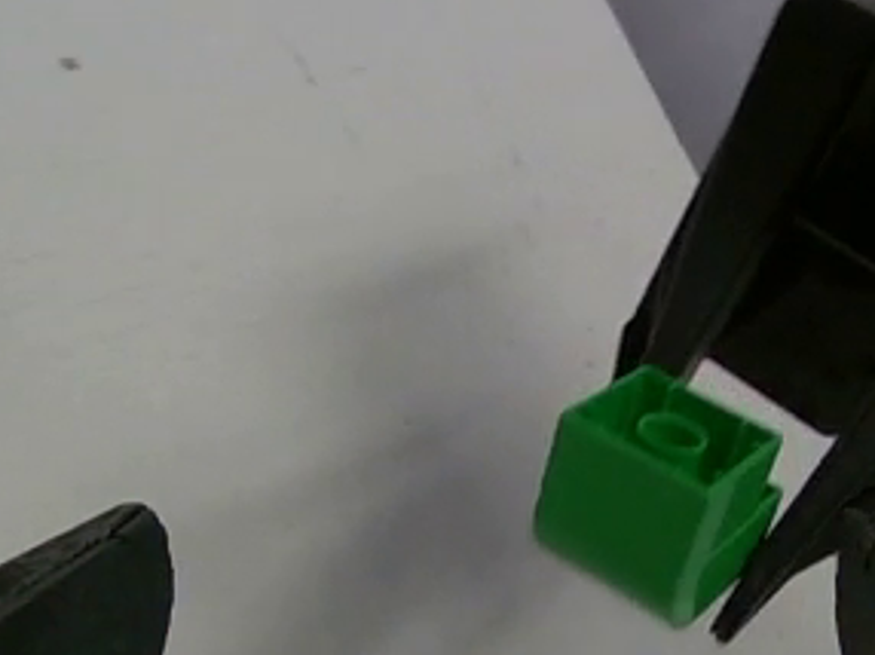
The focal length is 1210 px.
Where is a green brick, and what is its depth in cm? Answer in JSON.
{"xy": [662, 503], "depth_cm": 20.3}
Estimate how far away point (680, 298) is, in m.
0.253
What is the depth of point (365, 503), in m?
0.450
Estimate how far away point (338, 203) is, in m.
0.497
